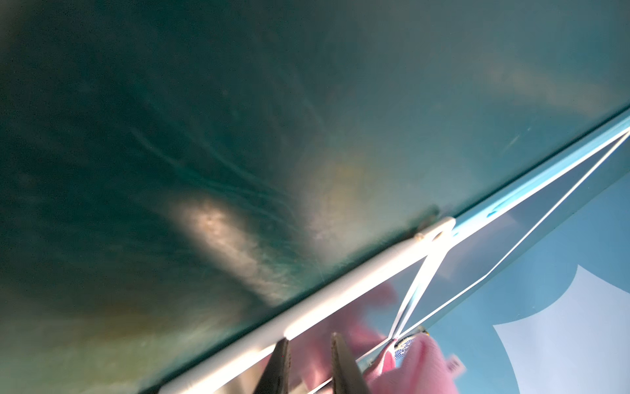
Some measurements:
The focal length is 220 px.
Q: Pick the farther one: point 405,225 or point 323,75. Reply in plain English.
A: Point 405,225 is further.
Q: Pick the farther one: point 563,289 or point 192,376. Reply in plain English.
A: Point 563,289 is further.
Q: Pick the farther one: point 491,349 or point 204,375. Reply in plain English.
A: Point 491,349 is further.
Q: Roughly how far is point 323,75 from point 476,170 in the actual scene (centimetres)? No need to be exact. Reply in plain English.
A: About 8 cm, straight-line.
